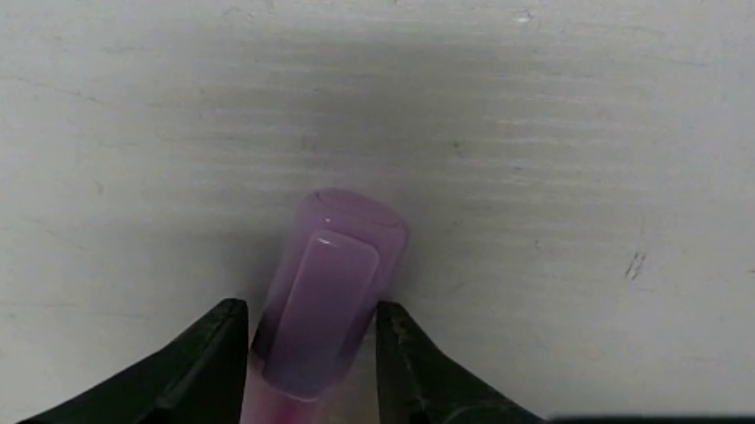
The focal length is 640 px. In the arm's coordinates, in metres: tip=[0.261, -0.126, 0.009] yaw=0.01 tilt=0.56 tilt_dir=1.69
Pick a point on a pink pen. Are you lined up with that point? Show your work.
Pink pen: at (347, 239)
Where the gripper would land: (310, 315)
Gap right in the image ≈ 0.009 m
Gap up in the image ≈ 0.024 m
Image right, in the arm's axes = (cos(yaw), sin(yaw)) = (cos(0.01), sin(0.01)) = (1.000, 0.010)
Image up, in the arm's axes = (-sin(yaw), cos(yaw)) = (-0.010, 1.000)
Move = gap right × image right + gap up × image up = 0.009 × (1.000, 0.010) + 0.024 × (-0.010, 1.000) = (0.009, 0.024) m
Target = tip + move = (0.261, -0.126) + (0.009, 0.024) = (0.270, -0.102) m
Length of the move = √(0.009² + 0.024²) = 0.026 m
Lined up (within 0.02 m)? 0.026 ≥ 0.02, so no
